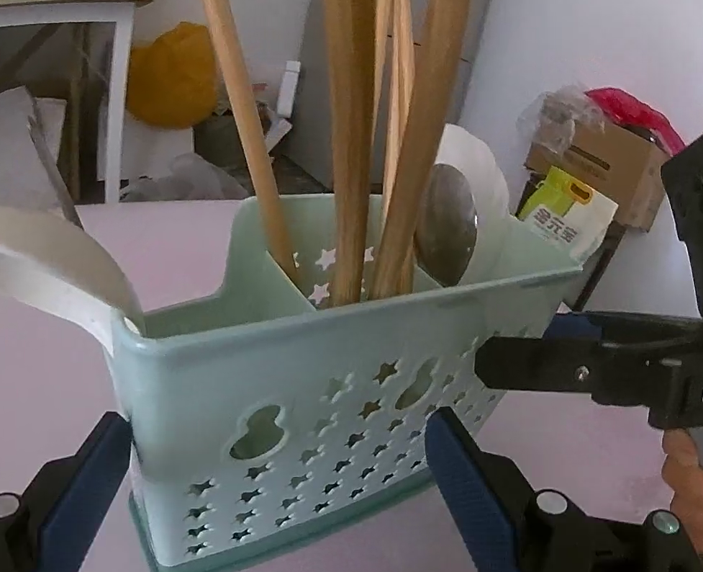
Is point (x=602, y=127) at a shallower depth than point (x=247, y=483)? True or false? False.
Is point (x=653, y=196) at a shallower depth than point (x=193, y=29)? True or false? True.
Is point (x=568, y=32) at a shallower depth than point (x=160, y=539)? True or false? False.
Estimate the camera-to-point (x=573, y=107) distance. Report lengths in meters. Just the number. 1.28
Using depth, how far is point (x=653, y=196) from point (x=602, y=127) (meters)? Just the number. 0.30
